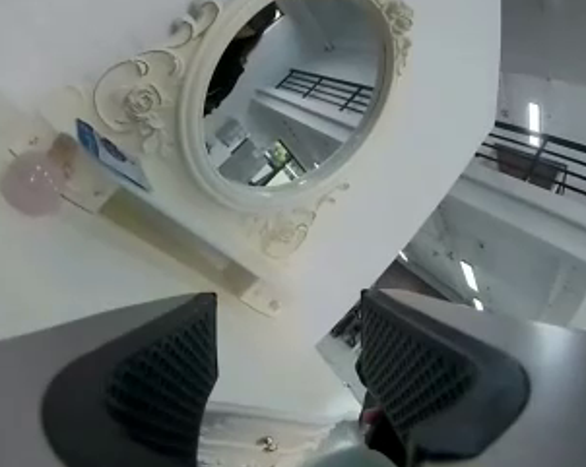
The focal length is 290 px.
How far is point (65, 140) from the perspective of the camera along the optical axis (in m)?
0.34

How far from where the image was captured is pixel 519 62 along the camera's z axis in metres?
3.58

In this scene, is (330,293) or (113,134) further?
(330,293)

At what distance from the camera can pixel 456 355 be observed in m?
0.07

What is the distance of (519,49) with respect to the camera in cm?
339.3

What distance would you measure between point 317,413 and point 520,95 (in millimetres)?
6006

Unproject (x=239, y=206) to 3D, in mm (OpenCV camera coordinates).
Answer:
(-126, -62, 690)

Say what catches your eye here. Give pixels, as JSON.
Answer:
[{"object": "mirror", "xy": [290, 90]}]

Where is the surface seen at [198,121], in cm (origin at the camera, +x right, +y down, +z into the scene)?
(-18.7, -21.2, 52.5)

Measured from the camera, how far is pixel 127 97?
43.6cm

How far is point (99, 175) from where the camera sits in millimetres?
400

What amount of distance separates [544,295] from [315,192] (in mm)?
4202

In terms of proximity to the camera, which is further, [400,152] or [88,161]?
[400,152]

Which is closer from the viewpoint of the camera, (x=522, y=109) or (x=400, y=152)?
(x=400, y=152)

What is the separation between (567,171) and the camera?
2.57 m

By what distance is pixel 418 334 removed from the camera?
92 millimetres

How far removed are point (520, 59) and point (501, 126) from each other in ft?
5.36

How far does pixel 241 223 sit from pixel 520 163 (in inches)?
146.57
